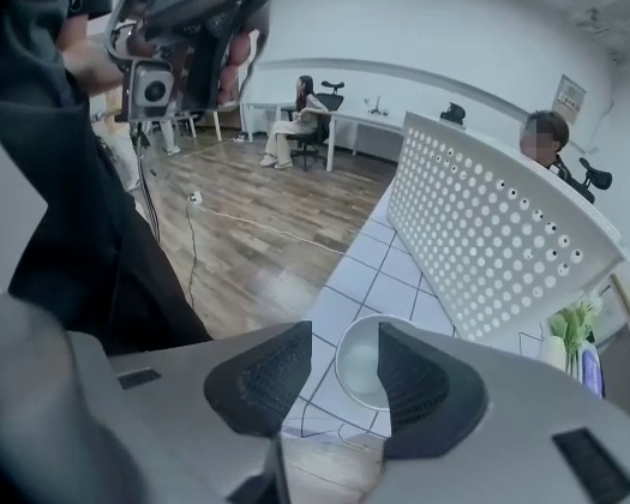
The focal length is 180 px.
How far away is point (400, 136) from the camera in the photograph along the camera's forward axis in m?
2.256

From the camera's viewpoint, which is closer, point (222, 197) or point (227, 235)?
point (227, 235)

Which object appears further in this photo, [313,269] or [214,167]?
[214,167]

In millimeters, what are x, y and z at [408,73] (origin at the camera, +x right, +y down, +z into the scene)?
(1166, -2386, 1556)

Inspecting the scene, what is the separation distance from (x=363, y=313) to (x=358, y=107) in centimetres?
307.2

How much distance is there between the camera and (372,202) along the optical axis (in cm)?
184.4

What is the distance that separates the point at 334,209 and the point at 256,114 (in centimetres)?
304.1

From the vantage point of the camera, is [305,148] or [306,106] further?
[305,148]

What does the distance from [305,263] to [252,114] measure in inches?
139.32

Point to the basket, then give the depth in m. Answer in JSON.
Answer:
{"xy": [497, 234], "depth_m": 0.129}

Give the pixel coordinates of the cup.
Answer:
(363, 363)

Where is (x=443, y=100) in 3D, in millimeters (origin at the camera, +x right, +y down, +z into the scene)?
(1659, -2039, 1567)

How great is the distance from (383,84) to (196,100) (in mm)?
2987

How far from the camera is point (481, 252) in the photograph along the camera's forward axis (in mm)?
154

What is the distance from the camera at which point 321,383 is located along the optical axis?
0.601 feet

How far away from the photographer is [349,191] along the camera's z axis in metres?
1.971

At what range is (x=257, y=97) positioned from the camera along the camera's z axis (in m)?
2.828

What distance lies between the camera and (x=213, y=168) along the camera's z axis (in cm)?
232.7

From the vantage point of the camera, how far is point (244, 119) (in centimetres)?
324.3
